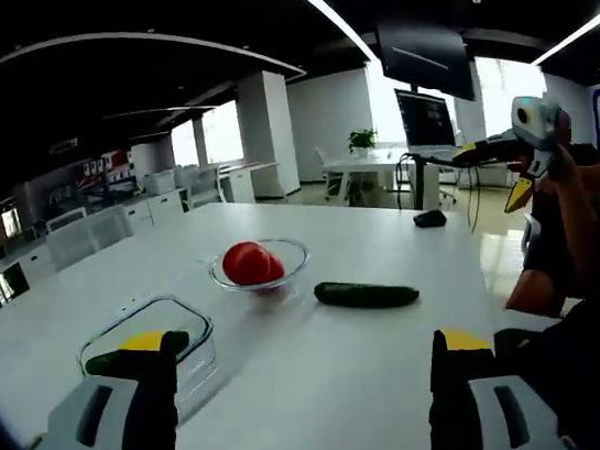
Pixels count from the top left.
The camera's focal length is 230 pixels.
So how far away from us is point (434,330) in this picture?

Around 24.3 centimetres

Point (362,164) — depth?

Around 202.4 centimetres

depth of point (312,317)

Around 31.7 centimetres

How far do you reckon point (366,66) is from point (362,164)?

Around 305.6 centimetres

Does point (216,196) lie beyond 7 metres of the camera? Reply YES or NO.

NO

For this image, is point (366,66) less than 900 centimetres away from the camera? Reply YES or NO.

YES

